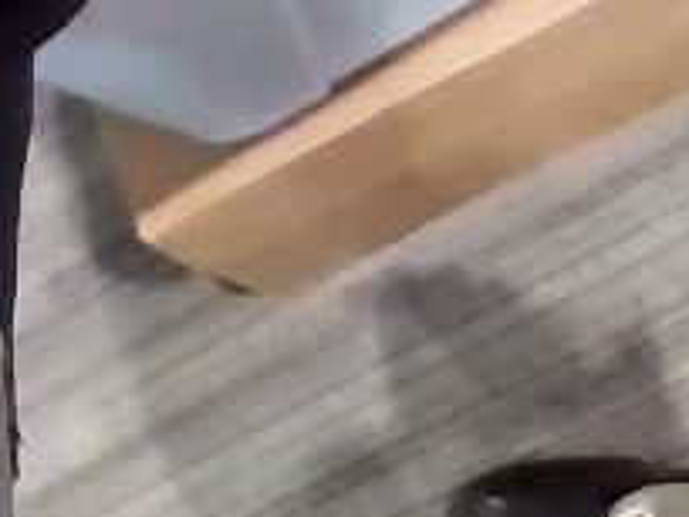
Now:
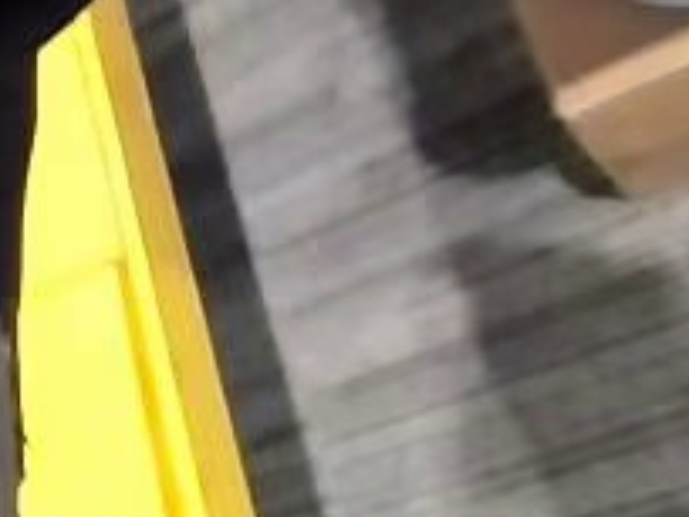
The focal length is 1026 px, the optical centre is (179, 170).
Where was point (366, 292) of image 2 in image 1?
[56, 399]
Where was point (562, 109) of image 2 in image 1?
[144, 234]
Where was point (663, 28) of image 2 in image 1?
[213, 160]
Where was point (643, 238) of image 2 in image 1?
[279, 327]
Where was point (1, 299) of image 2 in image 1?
on the gripper
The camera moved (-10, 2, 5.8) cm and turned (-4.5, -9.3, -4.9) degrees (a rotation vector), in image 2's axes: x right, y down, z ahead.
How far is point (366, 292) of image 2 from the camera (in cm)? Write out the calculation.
In image 1: (56, 399)
Lens distortion: small
With the camera's turn undone = (56, 399) rotated by (4.5, 9.3, 4.9) degrees = (208, 310)
Shift in x = 208 - 366 = -158 px
Pixels from centre = 208 - 179 = 29 px
Depth = (focal length * move right - pixels from centre * move ahead) / shift = (1026 * (-10) - 29 * 5.8) / (-158) = (-10260 - 168.2) / (-158) = -10428.2 / (-158) = 66.0 cm
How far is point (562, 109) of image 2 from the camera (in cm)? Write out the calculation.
In image 1: (144, 234)
Lens distortion: small
With the camera's turn undone = (144, 234) rotated by (4.5, 9.3, 4.9) degrees = (309, 157)
Shift in x = 309 - 562 = -253 px
Pixels from centre = 309 - 179 = 130 px
Depth = (focal length * move right - pixels from centre * move ahead) / shift = (1026 * (-10) - 130 * 5.8) / (-253) = (-10260 - 754) / (-253) = -11014 / (-253) = 43.5 cm
